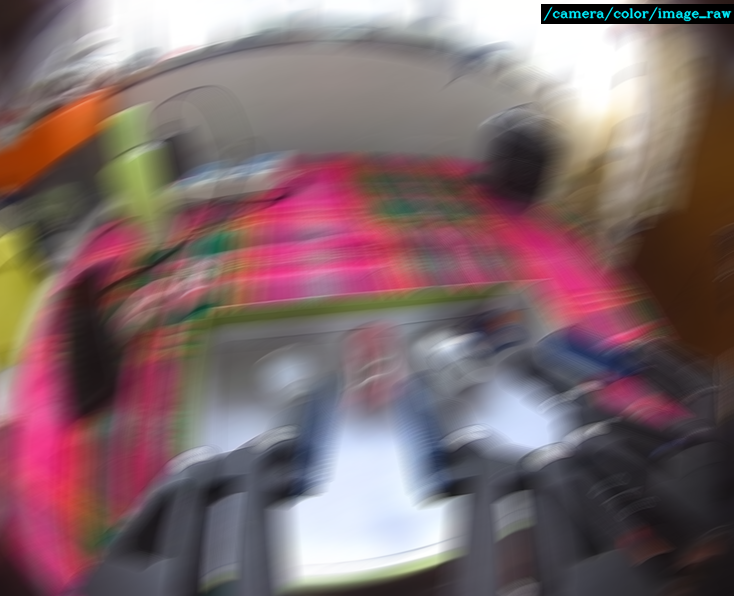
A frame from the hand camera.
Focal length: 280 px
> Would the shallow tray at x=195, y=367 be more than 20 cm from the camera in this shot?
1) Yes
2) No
2) No
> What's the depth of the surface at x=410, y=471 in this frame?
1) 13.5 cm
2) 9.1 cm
1) 13.5 cm
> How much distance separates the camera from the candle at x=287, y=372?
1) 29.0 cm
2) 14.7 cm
2) 14.7 cm
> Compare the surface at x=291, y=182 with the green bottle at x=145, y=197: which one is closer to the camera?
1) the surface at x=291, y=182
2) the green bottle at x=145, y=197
2) the green bottle at x=145, y=197
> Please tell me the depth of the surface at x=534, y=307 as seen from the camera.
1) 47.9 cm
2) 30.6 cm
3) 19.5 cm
3) 19.5 cm
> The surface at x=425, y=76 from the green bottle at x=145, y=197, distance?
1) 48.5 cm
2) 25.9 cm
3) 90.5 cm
1) 48.5 cm
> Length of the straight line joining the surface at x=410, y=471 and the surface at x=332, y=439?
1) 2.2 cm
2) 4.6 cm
2) 4.6 cm
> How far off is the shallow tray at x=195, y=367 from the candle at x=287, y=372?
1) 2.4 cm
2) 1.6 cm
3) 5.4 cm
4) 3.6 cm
3) 5.4 cm
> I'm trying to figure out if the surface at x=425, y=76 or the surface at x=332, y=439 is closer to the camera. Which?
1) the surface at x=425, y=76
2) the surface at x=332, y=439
2) the surface at x=332, y=439
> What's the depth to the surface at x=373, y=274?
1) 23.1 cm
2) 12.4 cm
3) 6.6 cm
1) 23.1 cm
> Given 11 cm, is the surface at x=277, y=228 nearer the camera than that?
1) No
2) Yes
1) No
